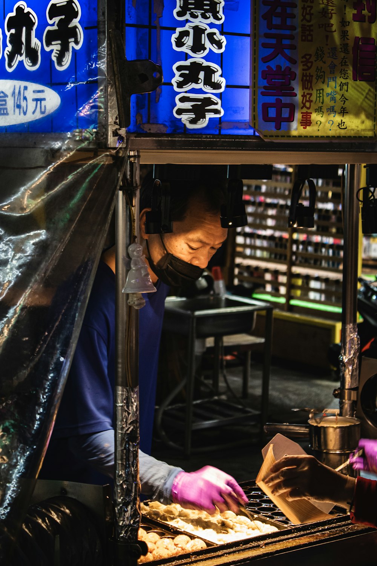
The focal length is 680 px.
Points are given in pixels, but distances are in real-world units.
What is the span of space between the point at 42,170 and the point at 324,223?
24.6ft

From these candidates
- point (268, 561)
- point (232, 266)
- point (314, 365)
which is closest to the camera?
point (268, 561)

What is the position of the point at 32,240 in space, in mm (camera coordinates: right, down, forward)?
(-348, -95, 1516)

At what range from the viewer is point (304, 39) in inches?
69.2

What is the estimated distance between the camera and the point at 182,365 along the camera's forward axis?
6473 mm

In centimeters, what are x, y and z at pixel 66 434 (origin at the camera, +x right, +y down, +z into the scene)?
(-37, 46, 205)

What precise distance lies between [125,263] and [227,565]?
0.87 meters

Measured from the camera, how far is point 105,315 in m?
2.22

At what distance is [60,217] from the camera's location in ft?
4.99

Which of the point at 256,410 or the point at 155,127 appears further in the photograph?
the point at 256,410

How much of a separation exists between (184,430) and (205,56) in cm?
477

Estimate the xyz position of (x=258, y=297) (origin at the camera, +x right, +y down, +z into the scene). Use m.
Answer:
(0.99, 0.20, 9.62)

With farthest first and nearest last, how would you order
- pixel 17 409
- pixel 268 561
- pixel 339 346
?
1. pixel 339 346
2. pixel 268 561
3. pixel 17 409

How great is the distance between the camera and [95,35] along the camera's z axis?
1456 millimetres

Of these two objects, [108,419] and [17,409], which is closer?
[17,409]

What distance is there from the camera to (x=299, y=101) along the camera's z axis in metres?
1.77

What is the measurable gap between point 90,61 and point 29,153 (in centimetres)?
24

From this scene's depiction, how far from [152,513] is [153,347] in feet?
1.99

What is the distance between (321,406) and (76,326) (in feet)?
18.4

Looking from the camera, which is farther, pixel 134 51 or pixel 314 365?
pixel 314 365

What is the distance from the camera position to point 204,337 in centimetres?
555

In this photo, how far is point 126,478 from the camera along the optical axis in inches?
65.9

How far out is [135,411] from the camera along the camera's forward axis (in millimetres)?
1666
